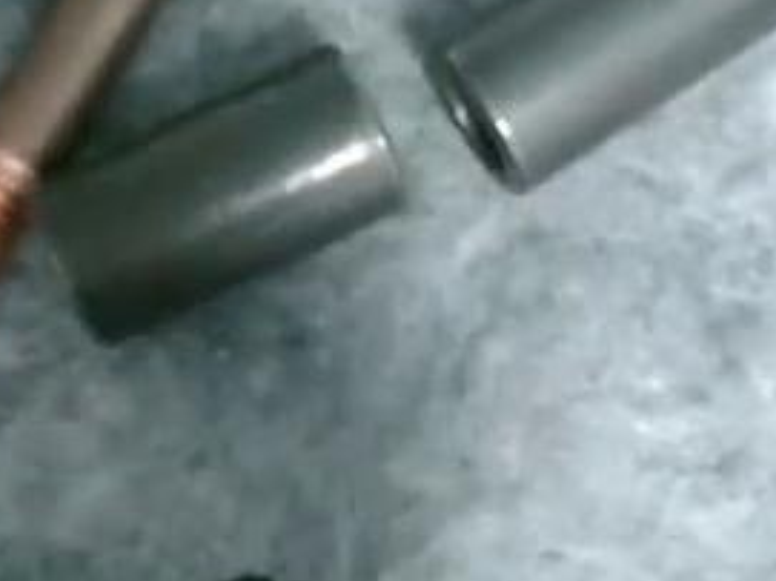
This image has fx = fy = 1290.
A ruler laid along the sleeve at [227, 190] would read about 3 centimetres.
